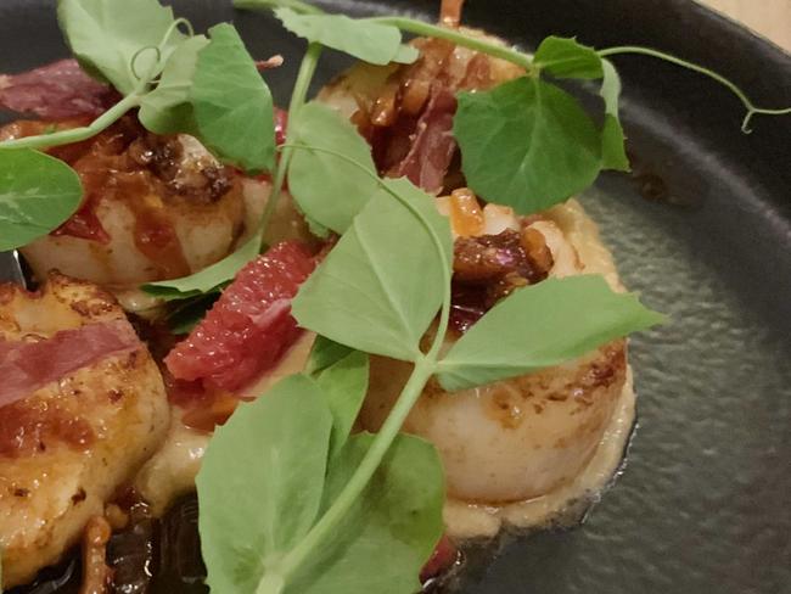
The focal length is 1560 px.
Camera distance of the blood orange segment?
Around 25.2 cm
Camera distance of the green leaf at (543, 329)?
Around 22.5 cm
Exceeds 3.1 cm in width: the blood orange segment? (Y/N)
N
